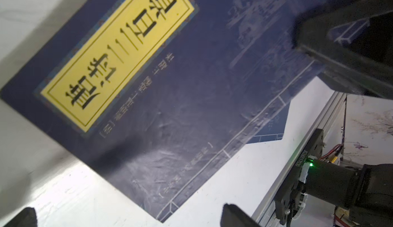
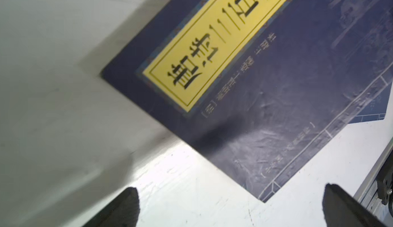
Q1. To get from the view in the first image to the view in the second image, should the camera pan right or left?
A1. left

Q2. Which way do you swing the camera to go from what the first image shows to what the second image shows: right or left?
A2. left

